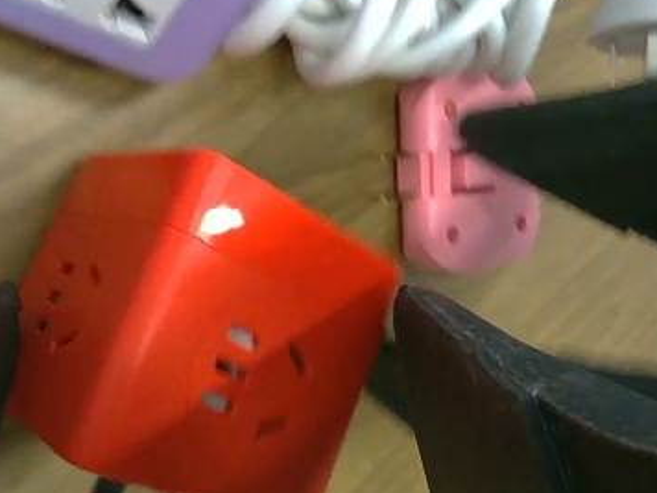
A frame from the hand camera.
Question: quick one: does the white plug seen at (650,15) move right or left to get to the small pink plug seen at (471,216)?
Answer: left

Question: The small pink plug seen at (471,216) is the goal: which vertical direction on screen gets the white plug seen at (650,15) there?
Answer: down

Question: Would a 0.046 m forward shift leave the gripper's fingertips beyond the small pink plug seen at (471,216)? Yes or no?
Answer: No.

